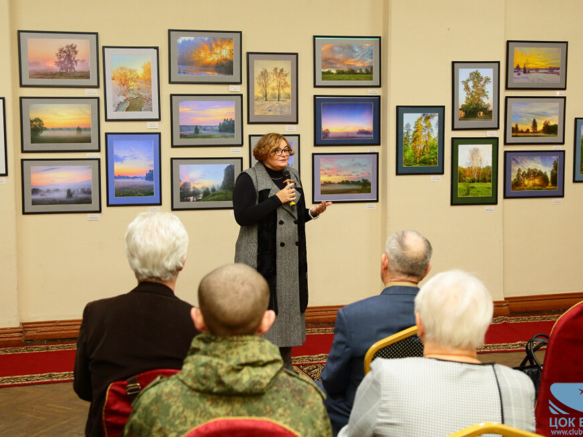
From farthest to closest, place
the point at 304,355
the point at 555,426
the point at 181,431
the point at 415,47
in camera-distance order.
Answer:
1. the point at 415,47
2. the point at 304,355
3. the point at 555,426
4. the point at 181,431

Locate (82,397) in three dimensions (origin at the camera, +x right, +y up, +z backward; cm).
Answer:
(-86, -73, -255)

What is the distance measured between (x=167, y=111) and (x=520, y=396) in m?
5.49

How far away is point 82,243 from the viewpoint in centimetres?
658

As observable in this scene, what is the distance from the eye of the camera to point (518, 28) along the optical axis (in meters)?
7.46

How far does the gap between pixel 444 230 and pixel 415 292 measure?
185 inches

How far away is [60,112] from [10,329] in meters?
2.28

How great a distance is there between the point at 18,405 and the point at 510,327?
5.04 metres

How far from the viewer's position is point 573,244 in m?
7.78

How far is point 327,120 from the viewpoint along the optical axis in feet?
23.2

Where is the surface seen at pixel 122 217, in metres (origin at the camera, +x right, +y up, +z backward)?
(-1.81, 0.01, -6.66)

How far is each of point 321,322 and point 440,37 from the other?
11.4ft

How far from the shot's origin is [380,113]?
720 centimetres

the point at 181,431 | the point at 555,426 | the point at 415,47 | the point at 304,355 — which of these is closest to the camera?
the point at 181,431

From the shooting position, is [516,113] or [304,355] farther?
[516,113]

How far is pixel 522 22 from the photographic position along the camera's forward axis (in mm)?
7469

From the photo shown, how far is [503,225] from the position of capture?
7.56 meters

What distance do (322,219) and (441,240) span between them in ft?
4.58

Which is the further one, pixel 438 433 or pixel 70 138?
pixel 70 138

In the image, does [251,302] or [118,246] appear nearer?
[251,302]

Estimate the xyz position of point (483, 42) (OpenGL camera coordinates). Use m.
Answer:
(2.18, 2.01, -7.20)

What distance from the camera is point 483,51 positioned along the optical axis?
7.22 m

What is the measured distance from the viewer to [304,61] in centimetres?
698
